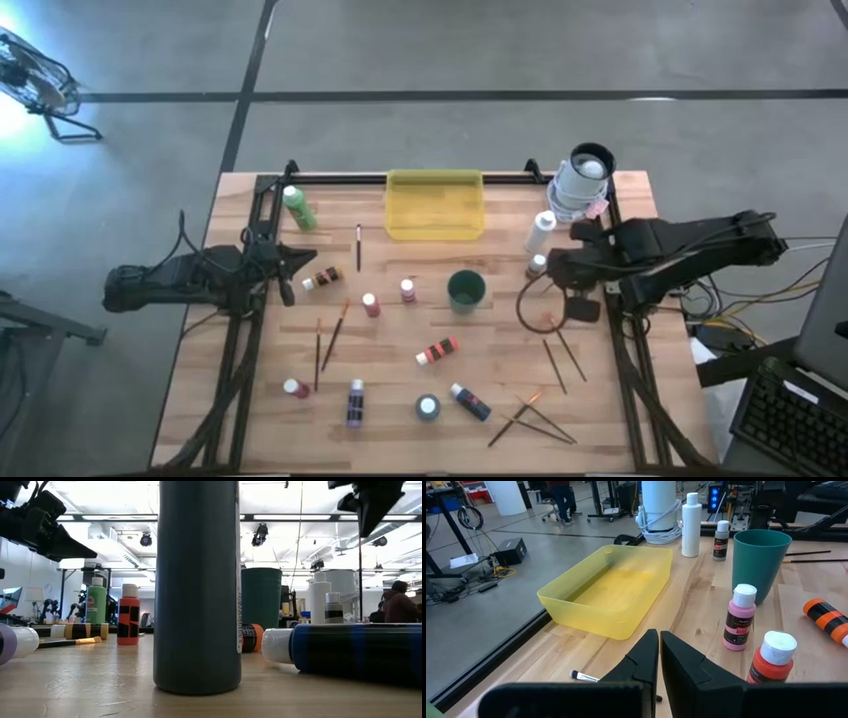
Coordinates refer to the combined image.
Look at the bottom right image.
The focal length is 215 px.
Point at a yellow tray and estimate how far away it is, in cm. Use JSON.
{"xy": [607, 589], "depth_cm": 49.7}
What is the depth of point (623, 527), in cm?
323.1
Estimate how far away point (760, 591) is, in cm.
38.6
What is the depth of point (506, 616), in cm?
182.7
